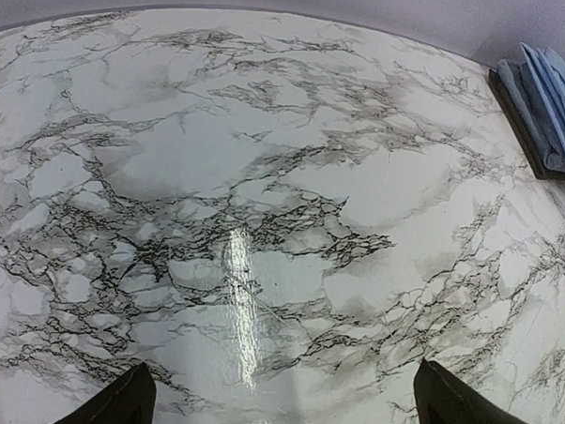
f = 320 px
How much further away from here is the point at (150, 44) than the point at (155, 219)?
7.0 centimetres
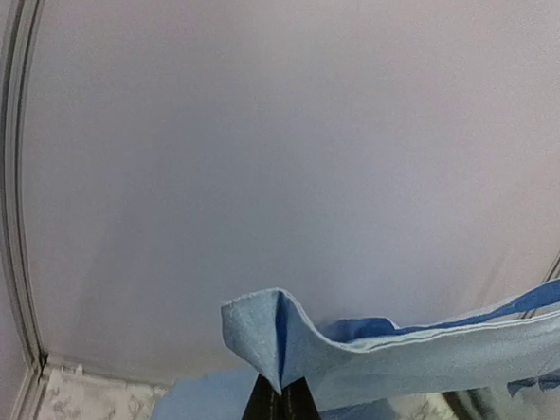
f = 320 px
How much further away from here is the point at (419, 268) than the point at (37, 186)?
18.7 centimetres
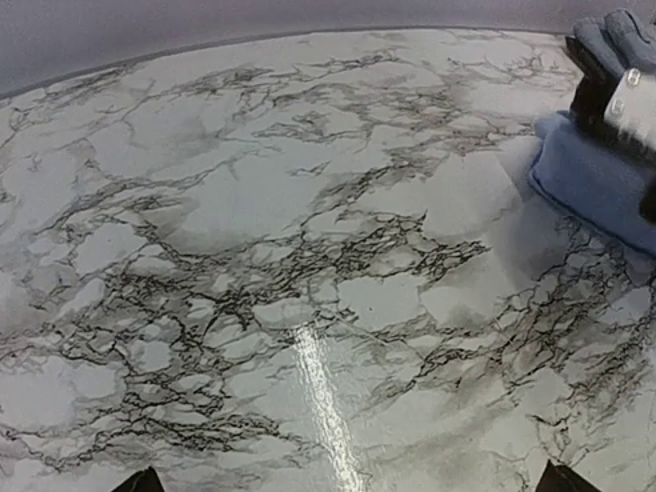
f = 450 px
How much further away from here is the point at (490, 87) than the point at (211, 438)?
21.4 centimetres
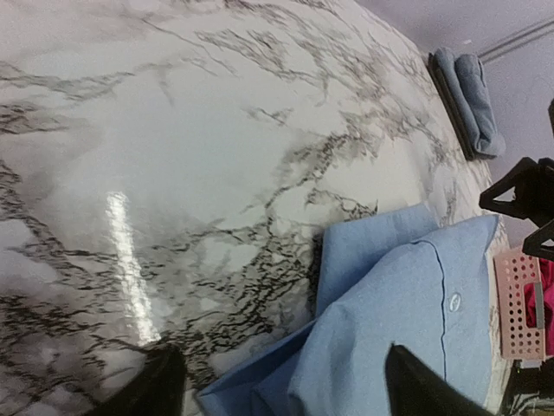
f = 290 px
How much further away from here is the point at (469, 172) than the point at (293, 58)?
23.7 centimetres
